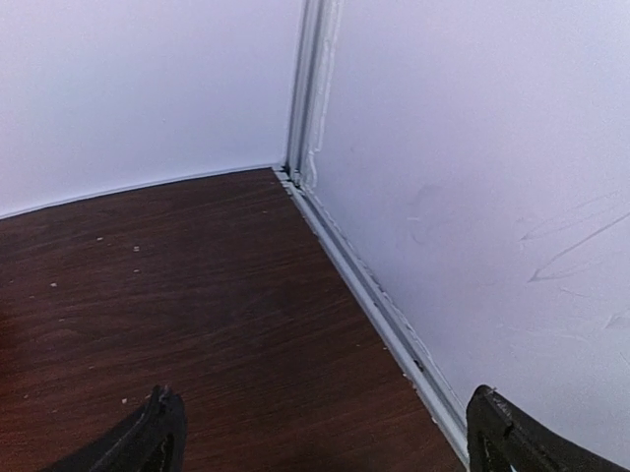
**Question:** From where this photo was taken, how far away is point (49, 328)?
**Answer:** Approximately 0.255 meters.

**Question:** I'd like the distance from the camera to point (257, 363).
**Answer:** Approximately 0.282 meters.

**Question:** checking depth order, point (571, 251) or point (81, 83) nearer the camera?
**Answer:** Point (571, 251).

**Question:** How much further from the camera does point (101, 177) appear to be than point (452, 332)?
**Answer:** Approximately 0.103 meters.

